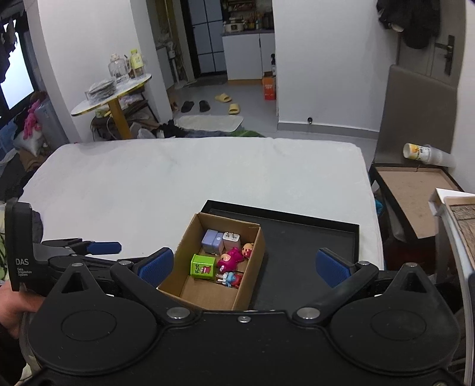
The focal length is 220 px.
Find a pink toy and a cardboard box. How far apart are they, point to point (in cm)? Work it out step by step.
Pink toy: pixel (230, 260), depth ≈ 47.2 cm
Cardboard box: pixel (196, 294), depth ≈ 45.4 cm
Difference in the image plane ≈ 10.8 cm
Depth difference = 47.2 - 45.4 = 1.8 cm
Total distance = √(difference in the image plane² + depth difference²) = √(10.8² + 1.8²) = 10.9 cm
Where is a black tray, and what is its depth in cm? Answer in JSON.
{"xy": [289, 282], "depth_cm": 46.6}
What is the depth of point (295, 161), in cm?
76.7
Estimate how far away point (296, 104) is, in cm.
165.4
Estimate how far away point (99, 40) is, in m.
1.283
